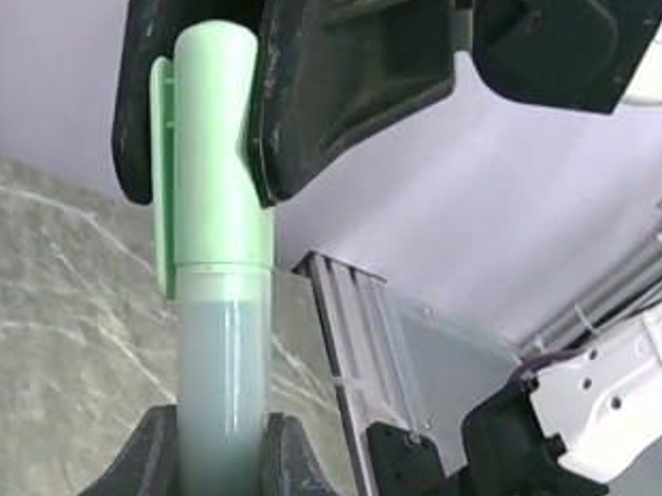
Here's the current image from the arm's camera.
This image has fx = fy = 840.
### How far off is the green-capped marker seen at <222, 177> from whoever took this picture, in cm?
13.1cm.

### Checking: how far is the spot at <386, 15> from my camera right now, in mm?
Roughly 180mm from the viewpoint.

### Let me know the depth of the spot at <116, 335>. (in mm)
It's about 548mm away.

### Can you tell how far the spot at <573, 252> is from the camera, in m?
It's roughly 0.855m from the lens.

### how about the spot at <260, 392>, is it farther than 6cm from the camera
yes

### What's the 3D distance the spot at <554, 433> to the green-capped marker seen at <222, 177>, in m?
About 0.414m apart.

